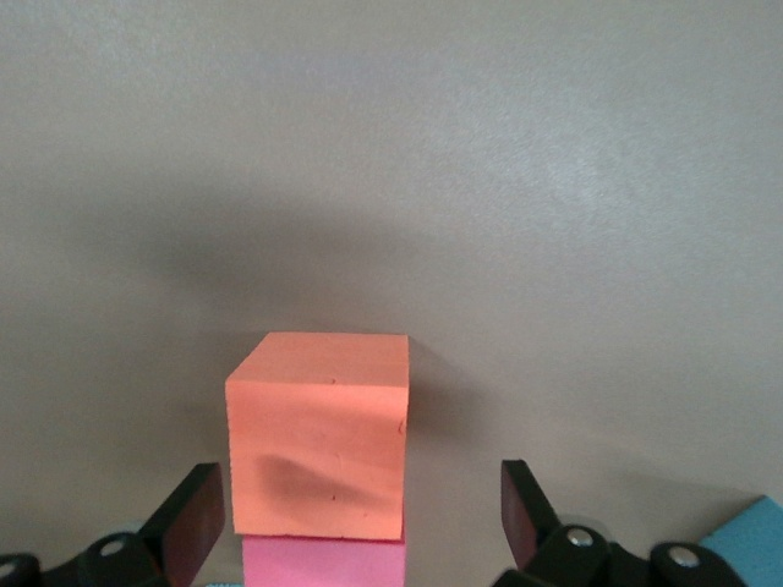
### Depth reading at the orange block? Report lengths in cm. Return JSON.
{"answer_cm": 15.4}

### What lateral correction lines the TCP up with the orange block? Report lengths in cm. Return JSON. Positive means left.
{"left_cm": 1.5}

